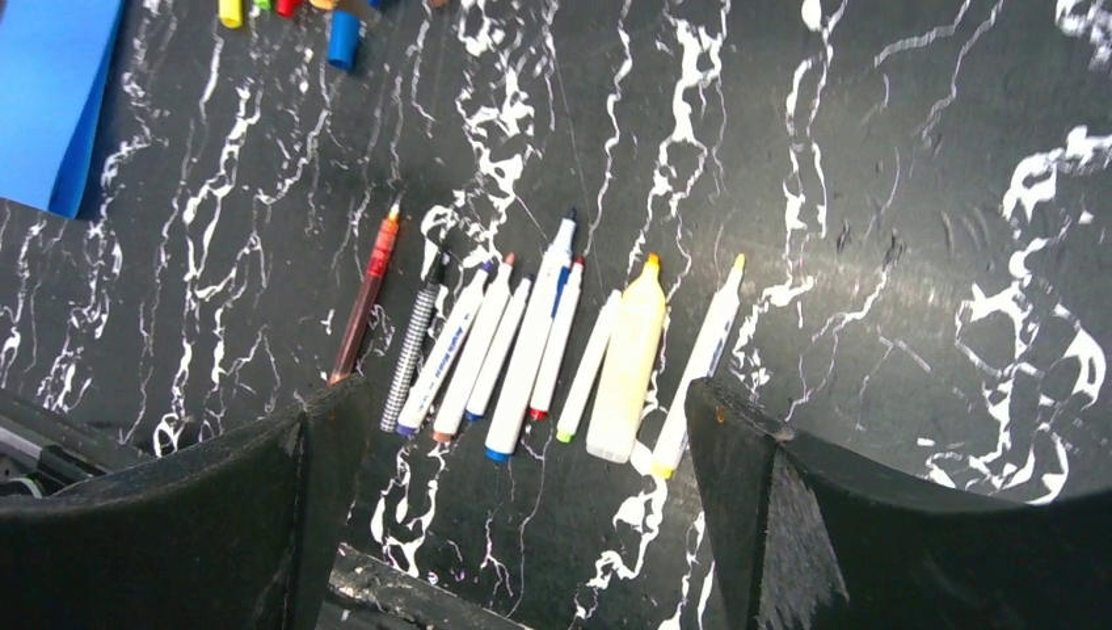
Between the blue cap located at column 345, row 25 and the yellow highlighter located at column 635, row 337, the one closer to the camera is the yellow highlighter.
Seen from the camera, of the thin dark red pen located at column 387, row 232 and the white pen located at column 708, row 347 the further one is the thin dark red pen.
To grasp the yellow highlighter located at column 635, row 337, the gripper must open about 0.023m.
